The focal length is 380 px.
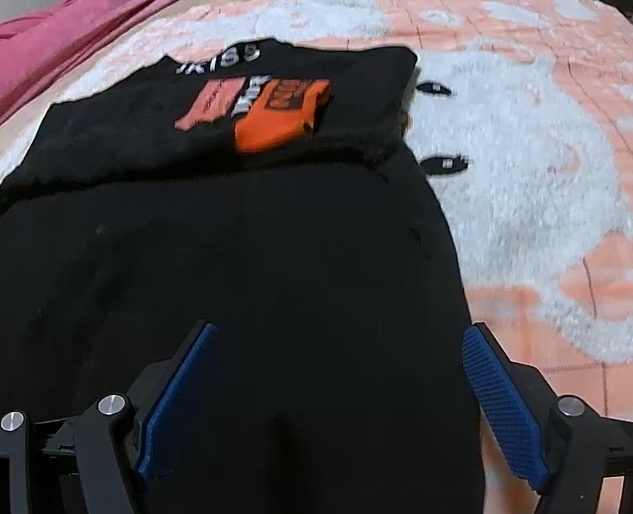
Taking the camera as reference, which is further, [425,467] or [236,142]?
[236,142]

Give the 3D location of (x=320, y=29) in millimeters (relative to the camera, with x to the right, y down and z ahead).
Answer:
(1, -281, 412)

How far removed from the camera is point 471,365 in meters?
0.11

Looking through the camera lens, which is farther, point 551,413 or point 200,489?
point 200,489

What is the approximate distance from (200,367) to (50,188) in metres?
0.27

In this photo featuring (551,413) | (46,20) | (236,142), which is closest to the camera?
(551,413)

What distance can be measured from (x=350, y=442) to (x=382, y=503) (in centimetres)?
2.8

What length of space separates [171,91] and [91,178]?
4.75 inches

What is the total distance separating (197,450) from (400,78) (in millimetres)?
280

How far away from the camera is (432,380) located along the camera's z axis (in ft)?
0.46

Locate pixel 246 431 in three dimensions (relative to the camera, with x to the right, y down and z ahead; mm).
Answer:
(-29, 71, 142)

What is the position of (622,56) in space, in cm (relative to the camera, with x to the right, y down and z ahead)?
(38.1, -24.5, 30.9)

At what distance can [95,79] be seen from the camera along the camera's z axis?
1.526 feet

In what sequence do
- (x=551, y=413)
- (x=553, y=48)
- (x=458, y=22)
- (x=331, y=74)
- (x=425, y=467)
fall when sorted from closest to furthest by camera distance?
1. (x=551, y=413)
2. (x=425, y=467)
3. (x=331, y=74)
4. (x=553, y=48)
5. (x=458, y=22)

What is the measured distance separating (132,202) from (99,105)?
173mm

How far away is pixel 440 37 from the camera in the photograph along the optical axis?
35.3 centimetres

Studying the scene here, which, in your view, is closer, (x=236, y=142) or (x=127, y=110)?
(x=236, y=142)

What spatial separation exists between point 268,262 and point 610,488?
0.647 feet

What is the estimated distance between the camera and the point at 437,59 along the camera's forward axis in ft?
1.04

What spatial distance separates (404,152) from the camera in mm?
209

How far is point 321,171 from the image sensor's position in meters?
0.22

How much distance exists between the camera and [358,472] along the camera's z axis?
0.416 feet

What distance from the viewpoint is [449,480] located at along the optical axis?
0.12 metres
